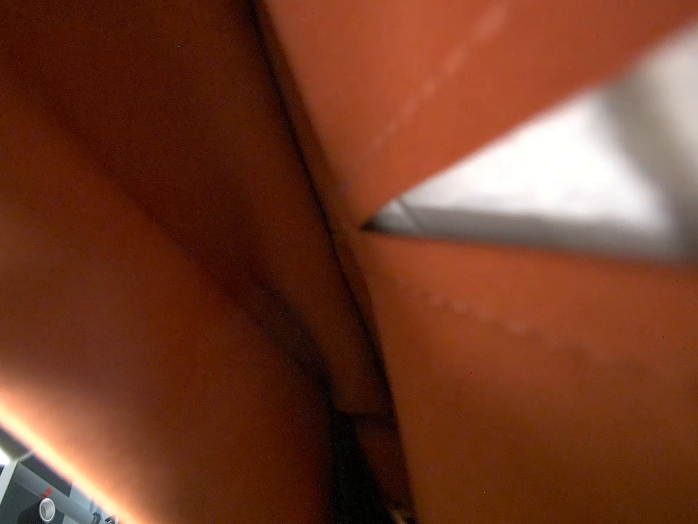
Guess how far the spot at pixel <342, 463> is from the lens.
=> 74 millimetres
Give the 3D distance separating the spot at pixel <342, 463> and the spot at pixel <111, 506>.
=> 52 millimetres
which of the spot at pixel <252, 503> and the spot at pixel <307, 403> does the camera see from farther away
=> the spot at pixel <307, 403>
